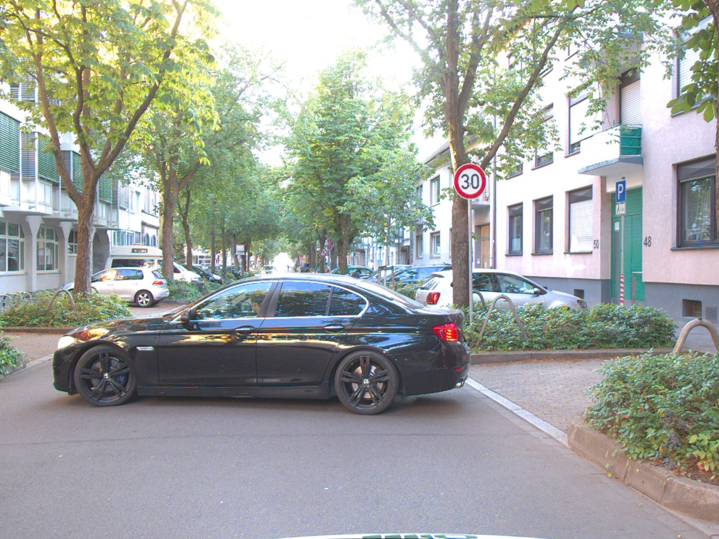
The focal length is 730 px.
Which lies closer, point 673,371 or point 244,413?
point 673,371

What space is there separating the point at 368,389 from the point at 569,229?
17533mm

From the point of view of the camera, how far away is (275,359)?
777 centimetres

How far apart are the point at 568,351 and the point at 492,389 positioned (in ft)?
10.0

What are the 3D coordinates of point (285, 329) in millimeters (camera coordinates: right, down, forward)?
(-786, 610, 7768)

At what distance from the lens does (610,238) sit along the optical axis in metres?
20.9

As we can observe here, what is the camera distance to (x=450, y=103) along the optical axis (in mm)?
12294

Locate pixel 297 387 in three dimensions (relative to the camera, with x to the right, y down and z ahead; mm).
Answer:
(-667, 1209, 7824)

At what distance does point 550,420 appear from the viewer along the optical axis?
24.2 feet

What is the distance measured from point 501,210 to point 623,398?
83.7 ft

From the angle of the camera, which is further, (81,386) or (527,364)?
(527,364)

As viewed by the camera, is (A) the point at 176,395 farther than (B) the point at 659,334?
No

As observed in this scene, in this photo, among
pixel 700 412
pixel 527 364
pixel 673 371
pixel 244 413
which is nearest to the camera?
pixel 700 412

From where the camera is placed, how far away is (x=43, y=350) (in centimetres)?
1392

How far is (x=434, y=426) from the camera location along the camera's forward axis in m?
7.29

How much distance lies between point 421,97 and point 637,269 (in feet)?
28.6

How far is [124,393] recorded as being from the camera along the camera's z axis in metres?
8.14

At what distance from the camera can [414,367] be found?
7.61 meters

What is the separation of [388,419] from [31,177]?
24.9 meters

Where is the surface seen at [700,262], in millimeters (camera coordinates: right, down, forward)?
(7576, -159, 15887)

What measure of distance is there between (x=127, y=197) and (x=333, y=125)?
15629mm

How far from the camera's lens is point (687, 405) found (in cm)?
509

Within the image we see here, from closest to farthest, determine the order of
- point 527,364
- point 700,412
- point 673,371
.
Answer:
1. point 700,412
2. point 673,371
3. point 527,364
